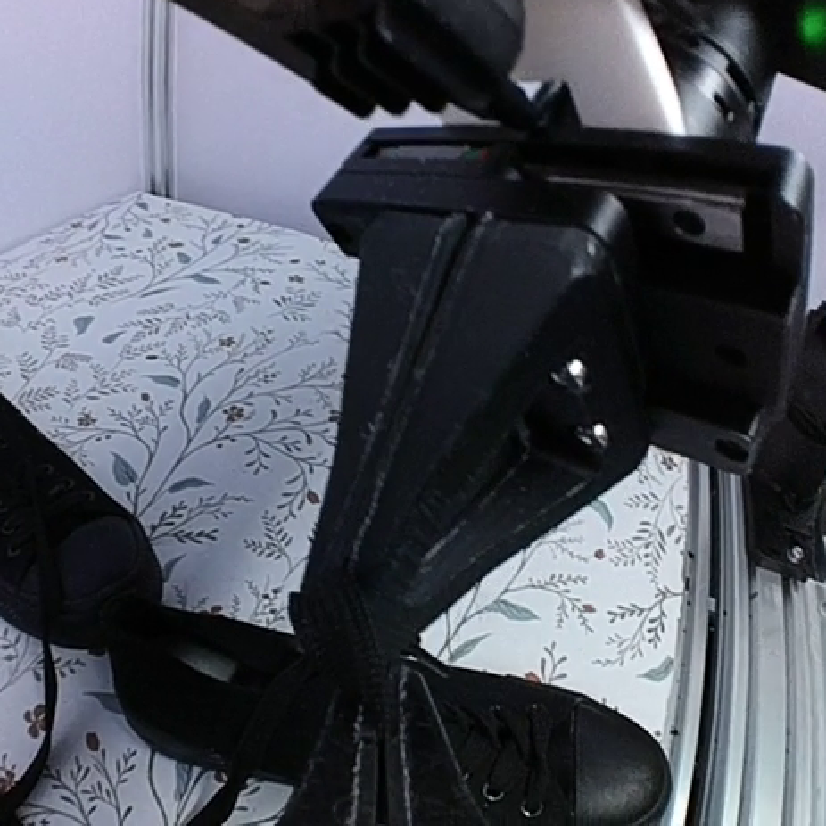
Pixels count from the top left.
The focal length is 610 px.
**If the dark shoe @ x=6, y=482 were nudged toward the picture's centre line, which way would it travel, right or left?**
Right.

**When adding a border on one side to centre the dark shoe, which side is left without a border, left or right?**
Right.

